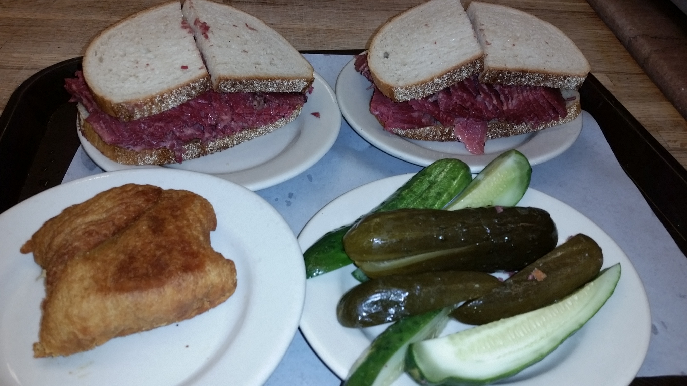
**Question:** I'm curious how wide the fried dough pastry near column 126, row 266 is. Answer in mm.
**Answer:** Best guess: 89 mm.

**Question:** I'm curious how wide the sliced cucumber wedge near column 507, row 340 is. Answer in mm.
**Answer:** Best guess: 26 mm.

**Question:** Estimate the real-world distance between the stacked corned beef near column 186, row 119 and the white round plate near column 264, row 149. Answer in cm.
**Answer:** Estimated: 5.8 cm.

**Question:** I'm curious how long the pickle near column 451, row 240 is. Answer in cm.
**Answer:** close to 10.9 cm

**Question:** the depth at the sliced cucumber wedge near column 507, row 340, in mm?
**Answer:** About 297 mm from the camera.

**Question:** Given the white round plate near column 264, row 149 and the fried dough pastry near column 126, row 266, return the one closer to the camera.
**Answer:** Closer: the fried dough pastry

